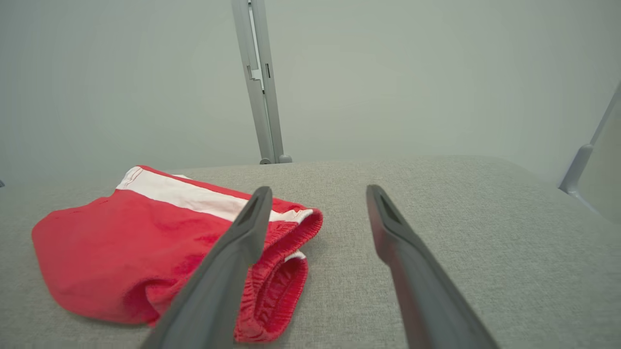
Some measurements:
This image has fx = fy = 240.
If I drew a straight line from the surface at (x=115, y=124) to the surface at (x=513, y=262), how long would it be?
About 0.913 meters
Give the depth of the surface at (x=202, y=166) relative to the camera.
About 0.741 meters
Based on this photo, what's the distance between the surface at (x=151, y=227) and the surface at (x=202, y=166)?
About 0.511 meters
Estimate depth: the surface at (x=115, y=124).
About 0.681 meters
Can you measure the surface at (x=162, y=88) to the surface at (x=116, y=296)?
About 0.618 meters
